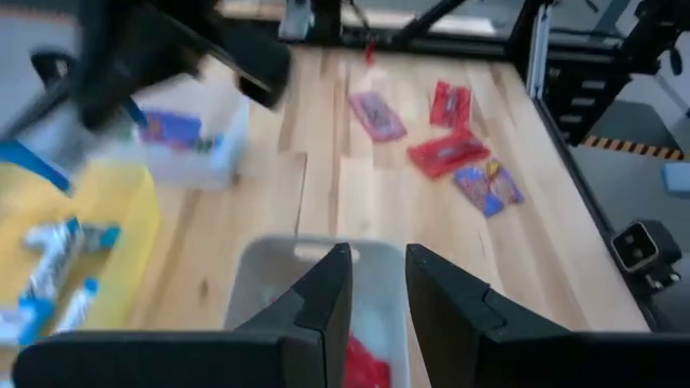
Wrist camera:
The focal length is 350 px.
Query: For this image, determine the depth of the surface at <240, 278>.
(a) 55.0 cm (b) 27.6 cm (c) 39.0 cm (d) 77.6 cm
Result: b
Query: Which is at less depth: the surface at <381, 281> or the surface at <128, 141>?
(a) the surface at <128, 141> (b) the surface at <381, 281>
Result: b
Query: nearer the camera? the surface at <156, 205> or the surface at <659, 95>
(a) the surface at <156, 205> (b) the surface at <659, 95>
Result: a
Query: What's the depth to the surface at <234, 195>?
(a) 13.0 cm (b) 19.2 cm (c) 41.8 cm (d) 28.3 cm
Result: c
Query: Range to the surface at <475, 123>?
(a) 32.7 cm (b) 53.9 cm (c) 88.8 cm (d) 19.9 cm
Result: b
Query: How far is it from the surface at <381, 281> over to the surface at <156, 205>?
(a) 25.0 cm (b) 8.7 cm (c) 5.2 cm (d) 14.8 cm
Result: a
